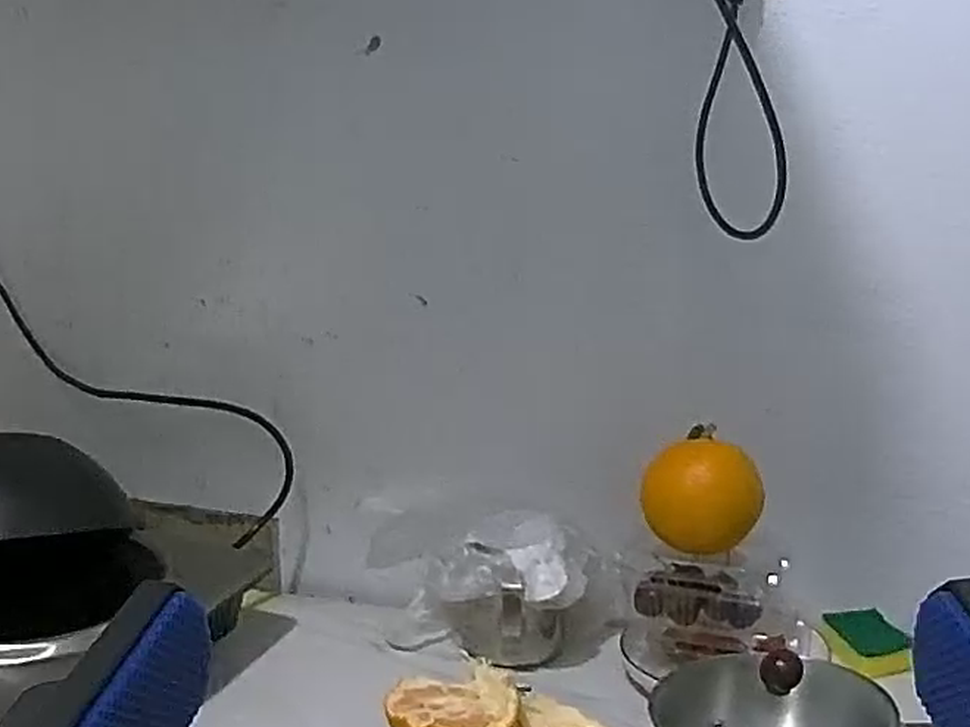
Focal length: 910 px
Prompt: Should the whole orange at column 701, row 489 go left or right if it is to be horizontally centred in this photo? Format: JSON
Response: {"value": "left"}

Prompt: Would the whole orange at column 701, row 489 turn out too wide for fingers spreading to 5.2 cm? Format: JSON
Response: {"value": true}

